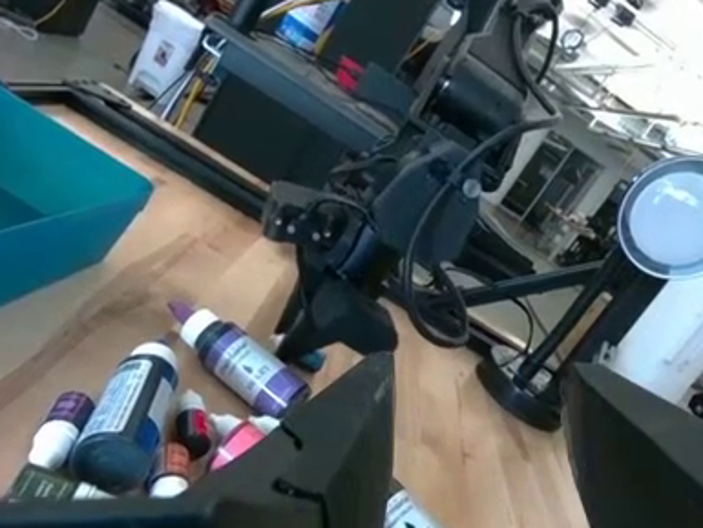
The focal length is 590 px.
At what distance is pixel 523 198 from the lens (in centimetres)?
359.6

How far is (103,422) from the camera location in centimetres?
28.4

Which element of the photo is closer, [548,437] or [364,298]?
[364,298]

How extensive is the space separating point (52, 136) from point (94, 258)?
117 mm

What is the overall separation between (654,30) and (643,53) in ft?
0.517

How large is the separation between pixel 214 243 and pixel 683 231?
470 millimetres

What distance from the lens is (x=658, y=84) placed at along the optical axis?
3.741 meters

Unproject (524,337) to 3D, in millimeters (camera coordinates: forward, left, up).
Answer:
(774, -234, -99)

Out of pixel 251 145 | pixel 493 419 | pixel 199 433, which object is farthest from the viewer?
pixel 251 145

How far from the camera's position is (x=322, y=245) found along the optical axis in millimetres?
386

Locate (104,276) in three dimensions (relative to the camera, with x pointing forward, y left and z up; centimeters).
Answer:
(41.8, 16.2, -0.9)

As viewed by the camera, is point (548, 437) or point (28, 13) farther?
point (28, 13)

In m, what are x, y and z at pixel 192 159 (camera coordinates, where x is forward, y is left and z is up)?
(0.723, 0.182, 0.121)

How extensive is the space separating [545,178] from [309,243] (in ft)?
11.214

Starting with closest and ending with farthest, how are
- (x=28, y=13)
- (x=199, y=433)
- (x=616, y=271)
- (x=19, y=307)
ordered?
(x=199, y=433) → (x=19, y=307) → (x=616, y=271) → (x=28, y=13)

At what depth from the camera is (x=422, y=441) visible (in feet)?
1.511

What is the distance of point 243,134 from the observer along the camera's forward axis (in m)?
1.122

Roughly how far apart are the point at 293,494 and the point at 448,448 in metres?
0.440

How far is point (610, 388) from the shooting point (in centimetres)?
8.5

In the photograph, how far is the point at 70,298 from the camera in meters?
0.379

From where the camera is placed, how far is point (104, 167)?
0.478 m

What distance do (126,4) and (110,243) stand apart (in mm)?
3859

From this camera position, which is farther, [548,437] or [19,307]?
[548,437]
